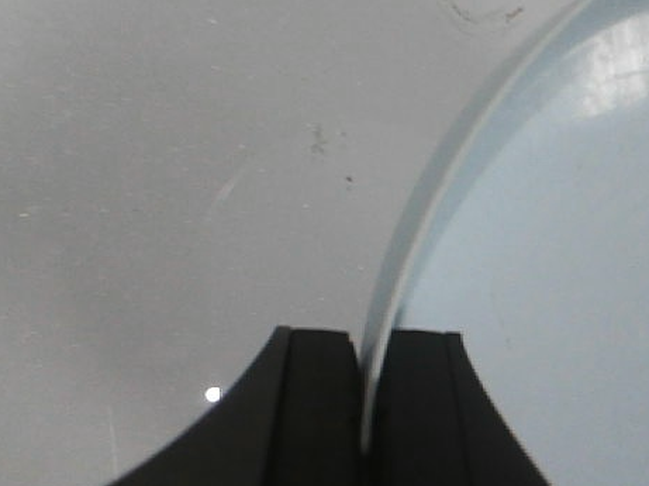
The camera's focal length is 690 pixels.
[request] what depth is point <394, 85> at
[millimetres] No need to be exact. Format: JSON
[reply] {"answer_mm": 245}
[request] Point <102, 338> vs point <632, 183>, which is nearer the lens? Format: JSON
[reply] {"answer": "point <632, 183>"}
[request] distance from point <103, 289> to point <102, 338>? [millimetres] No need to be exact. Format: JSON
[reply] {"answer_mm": 15}
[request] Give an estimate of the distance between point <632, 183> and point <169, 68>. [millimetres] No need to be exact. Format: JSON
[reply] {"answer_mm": 149}
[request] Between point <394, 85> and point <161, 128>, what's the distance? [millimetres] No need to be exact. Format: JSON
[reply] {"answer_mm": 82}
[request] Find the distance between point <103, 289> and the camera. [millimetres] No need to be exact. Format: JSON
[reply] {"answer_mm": 219}
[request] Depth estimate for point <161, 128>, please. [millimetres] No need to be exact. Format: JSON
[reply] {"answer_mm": 223}
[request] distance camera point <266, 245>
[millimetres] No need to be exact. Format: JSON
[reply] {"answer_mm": 233}
